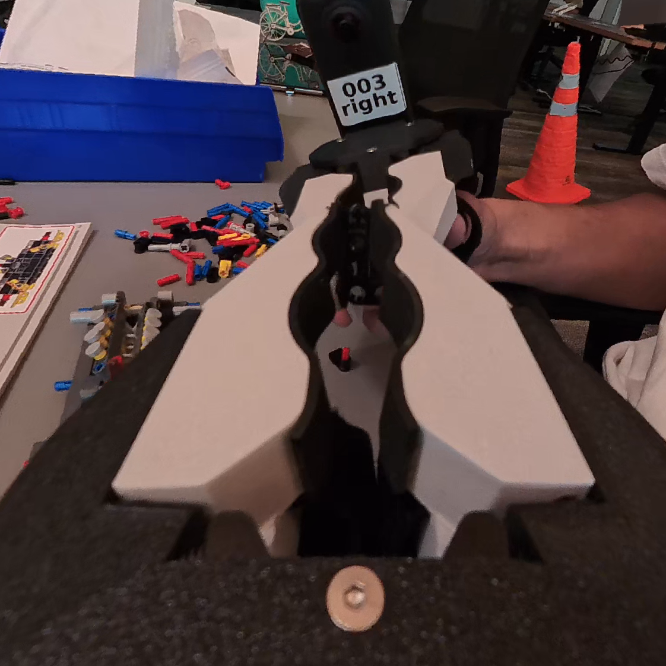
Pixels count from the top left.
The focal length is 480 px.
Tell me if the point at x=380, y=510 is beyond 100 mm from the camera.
Yes.

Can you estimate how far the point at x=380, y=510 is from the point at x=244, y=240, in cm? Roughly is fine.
24 cm.

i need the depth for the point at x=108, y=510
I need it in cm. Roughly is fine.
7 cm.

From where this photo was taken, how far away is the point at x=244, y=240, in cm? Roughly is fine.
39 cm.

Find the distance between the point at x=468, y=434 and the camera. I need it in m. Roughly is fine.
0.07 m.

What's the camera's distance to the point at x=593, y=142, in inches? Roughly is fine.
121 in.

